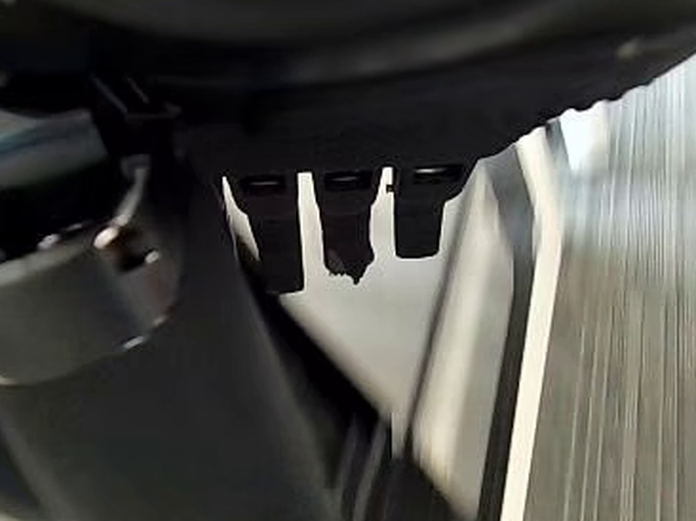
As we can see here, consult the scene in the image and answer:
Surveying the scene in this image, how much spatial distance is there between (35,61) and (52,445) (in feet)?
0.14

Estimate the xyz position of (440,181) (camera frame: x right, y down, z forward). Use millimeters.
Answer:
(17, -14, 112)

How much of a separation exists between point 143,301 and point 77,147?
0.02 meters

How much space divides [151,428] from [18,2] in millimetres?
47

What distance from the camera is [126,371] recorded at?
0.06m

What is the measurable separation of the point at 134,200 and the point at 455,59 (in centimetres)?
3.4

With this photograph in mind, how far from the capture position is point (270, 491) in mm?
82

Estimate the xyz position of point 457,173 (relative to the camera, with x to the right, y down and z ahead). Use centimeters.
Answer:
(1.9, -1.5, 10.9)

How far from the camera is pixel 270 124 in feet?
0.21

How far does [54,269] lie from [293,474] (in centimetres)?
4.9

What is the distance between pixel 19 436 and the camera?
0.06m

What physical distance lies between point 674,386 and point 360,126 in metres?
0.83

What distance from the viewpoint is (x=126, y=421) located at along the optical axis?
0.215ft

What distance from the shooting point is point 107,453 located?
0.219ft

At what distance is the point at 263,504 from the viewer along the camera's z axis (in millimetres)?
83

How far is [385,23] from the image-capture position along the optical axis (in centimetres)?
5.3

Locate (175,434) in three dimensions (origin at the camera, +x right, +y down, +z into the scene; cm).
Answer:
(-2.2, 2.2, 7.0)

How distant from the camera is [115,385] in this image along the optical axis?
63mm
